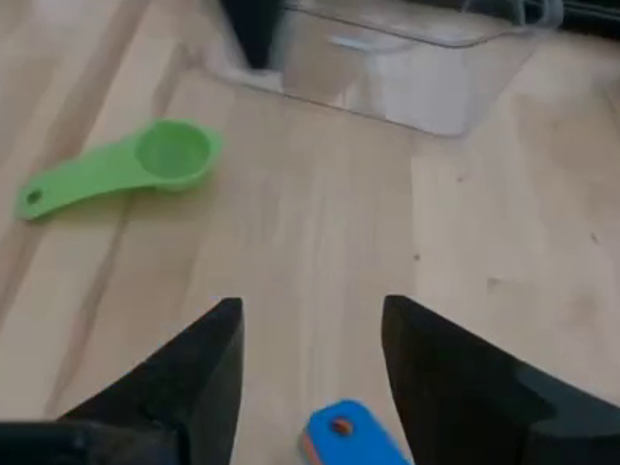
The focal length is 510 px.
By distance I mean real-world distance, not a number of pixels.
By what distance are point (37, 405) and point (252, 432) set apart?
4.24 inches

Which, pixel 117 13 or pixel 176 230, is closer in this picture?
pixel 176 230

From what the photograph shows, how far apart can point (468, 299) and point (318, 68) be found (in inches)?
8.58

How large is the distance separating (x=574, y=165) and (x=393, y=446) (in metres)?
0.300

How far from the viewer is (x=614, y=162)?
426 mm

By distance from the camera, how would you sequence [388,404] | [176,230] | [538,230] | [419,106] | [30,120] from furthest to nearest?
[419,106] → [538,230] → [30,120] → [176,230] → [388,404]

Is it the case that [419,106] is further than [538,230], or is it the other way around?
[419,106]

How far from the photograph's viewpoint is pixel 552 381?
0.072 metres

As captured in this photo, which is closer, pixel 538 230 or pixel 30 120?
pixel 30 120

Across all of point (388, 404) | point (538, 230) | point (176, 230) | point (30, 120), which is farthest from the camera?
point (538, 230)

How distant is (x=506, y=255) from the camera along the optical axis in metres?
0.352

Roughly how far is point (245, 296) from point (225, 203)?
6.8cm

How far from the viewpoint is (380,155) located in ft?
1.256

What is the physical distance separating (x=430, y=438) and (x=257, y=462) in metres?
0.189

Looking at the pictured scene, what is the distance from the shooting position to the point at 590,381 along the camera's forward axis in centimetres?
31.1

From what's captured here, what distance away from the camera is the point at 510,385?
70 millimetres

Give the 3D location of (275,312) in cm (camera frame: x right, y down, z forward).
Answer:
(-2.0, 4.6, 29.7)

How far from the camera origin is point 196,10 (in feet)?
1.453

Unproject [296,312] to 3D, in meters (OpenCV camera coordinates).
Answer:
(-0.008, 0.046, 0.299)

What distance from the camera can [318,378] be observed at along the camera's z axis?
0.919 feet

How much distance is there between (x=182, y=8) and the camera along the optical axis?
1.446 feet

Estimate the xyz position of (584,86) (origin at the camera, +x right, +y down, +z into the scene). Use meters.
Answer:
(0.241, -0.130, 0.478)

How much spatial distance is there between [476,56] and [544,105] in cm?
7.2
